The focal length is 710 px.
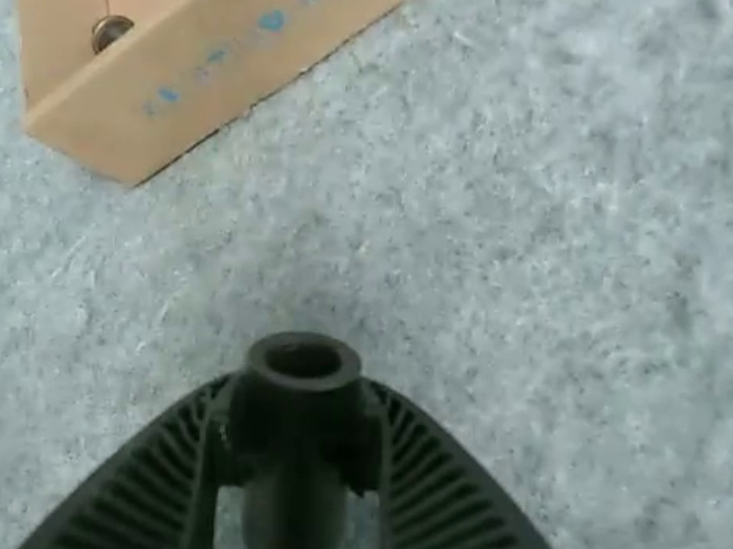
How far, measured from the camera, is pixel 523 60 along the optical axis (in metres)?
0.200

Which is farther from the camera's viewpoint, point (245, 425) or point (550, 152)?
point (550, 152)

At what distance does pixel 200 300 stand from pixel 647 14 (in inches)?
6.24

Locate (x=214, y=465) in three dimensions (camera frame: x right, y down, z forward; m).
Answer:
(-0.024, 0.030, 0.110)

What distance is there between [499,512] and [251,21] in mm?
175

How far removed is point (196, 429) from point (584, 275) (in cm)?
10.4

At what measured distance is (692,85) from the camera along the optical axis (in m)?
0.173

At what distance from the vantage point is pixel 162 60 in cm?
22.2

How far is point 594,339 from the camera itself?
168mm

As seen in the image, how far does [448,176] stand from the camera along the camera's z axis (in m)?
0.202

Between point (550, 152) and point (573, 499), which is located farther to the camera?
point (550, 152)

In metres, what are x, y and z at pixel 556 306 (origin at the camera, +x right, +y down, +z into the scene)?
(0.046, 0.008, 0.174)

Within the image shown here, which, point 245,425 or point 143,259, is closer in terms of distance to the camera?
point 245,425

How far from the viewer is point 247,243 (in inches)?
9.25

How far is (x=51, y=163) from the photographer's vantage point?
31.4 cm

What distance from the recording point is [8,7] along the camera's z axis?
0.385 m

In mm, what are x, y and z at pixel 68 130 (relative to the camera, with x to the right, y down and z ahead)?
(-101, -49, 237)

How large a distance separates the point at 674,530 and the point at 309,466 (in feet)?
0.272

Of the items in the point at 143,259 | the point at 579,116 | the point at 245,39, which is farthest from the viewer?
the point at 143,259

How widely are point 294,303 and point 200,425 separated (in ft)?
0.354

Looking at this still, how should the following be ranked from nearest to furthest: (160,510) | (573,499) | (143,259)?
(160,510), (573,499), (143,259)

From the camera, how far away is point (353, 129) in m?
0.226

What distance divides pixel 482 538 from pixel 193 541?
0.036 m
